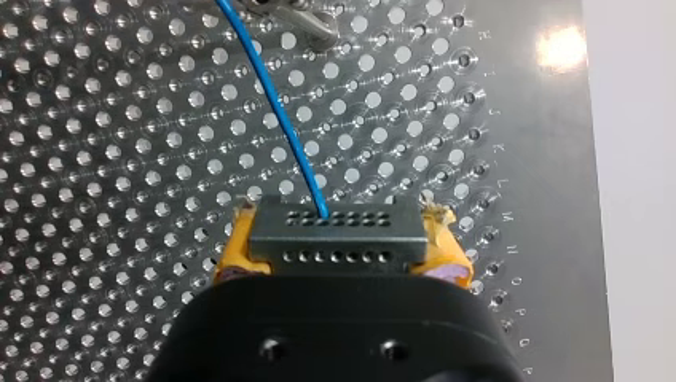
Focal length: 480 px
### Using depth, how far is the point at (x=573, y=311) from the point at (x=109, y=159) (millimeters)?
around 295 millimeters

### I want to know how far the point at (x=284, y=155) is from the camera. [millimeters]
around 281 millimeters

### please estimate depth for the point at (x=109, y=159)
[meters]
around 0.294 meters

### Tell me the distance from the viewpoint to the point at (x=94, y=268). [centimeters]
around 31.5 centimeters

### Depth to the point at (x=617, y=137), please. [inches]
around 10.5 inches

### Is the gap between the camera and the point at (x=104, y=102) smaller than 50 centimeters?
yes

